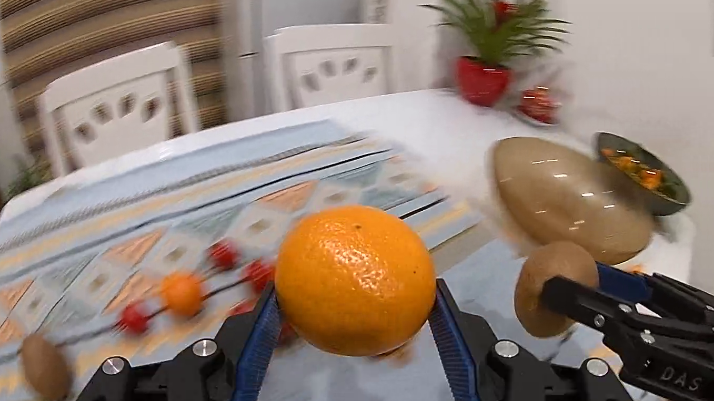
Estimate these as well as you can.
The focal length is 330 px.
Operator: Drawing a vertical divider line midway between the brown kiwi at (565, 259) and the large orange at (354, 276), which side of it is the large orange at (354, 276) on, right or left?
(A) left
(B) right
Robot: (A)
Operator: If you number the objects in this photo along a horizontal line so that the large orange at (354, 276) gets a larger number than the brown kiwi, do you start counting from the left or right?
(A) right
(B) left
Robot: (A)
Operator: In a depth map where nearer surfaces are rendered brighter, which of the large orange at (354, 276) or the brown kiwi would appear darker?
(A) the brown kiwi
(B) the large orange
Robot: (A)
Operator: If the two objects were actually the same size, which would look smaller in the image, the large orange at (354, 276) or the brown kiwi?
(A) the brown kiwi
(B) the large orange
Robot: (A)
